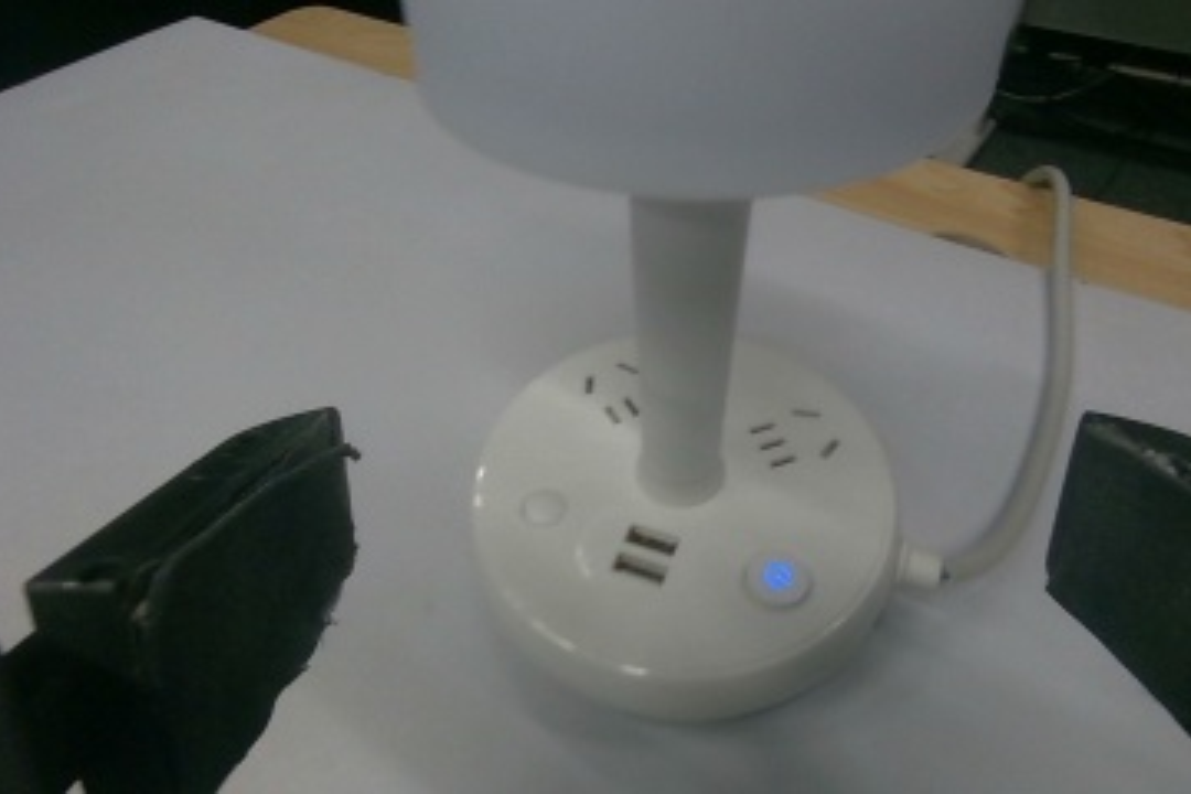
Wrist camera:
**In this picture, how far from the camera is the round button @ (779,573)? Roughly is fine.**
Close to 18 cm.

